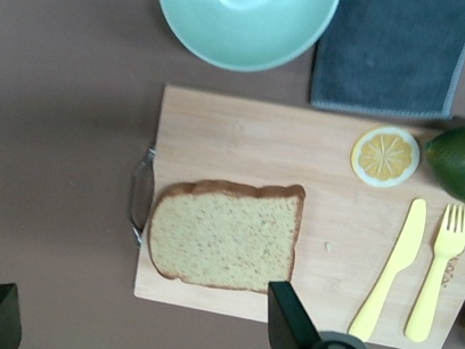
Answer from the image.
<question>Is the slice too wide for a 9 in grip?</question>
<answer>Nope.</answer>
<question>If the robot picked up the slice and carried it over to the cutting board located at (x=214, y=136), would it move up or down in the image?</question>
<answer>up</answer>
